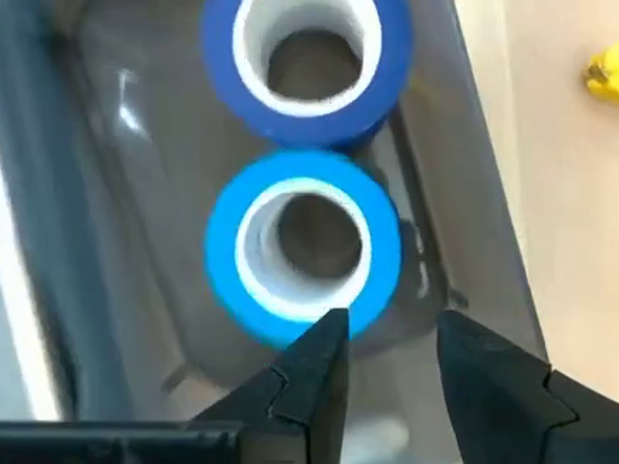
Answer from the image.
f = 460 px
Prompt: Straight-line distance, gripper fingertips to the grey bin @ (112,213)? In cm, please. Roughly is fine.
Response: Close to 14 centimeters.

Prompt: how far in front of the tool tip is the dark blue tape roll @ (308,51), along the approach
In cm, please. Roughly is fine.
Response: 10 centimeters from the fingertips.

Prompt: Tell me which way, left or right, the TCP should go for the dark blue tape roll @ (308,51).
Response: Left, as far as I can tell.

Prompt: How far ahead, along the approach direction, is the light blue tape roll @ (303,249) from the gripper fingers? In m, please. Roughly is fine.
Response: The light blue tape roll @ (303,249): 0.09 meters.

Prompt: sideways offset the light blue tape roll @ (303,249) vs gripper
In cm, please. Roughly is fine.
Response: 3 centimeters left or so.

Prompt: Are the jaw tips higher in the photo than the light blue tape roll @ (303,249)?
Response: No.

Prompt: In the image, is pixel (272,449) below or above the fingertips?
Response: Pixel (272,449) appears below the fingertips in the image.

